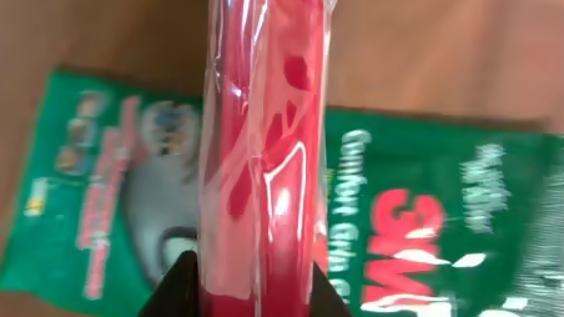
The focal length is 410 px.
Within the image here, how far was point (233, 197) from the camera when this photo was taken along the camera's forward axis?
0.068 m

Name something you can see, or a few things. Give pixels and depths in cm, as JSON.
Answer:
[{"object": "red packet", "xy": [261, 165], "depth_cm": 6.8}, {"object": "green packet", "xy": [443, 240], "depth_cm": 20.2}]

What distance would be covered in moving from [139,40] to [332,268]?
172mm

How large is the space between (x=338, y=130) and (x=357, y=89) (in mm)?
29

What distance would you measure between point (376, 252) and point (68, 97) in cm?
19.1

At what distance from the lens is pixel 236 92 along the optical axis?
0.222ft

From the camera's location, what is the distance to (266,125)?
6.8 cm

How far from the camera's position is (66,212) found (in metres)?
0.213

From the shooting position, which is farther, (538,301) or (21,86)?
(21,86)

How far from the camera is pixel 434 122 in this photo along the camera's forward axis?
213 mm

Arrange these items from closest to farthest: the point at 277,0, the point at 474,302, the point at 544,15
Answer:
1. the point at 277,0
2. the point at 474,302
3. the point at 544,15

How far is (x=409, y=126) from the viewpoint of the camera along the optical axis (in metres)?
0.214

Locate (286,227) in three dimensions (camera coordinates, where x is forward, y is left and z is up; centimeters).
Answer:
(6.9, -0.1, -1.2)

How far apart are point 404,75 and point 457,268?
0.102 metres

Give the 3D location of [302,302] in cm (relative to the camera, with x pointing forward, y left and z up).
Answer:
(7.1, -0.3, -2.5)

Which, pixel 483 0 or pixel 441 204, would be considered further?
pixel 483 0

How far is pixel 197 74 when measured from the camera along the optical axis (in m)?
0.232

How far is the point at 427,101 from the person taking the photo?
22.4 centimetres
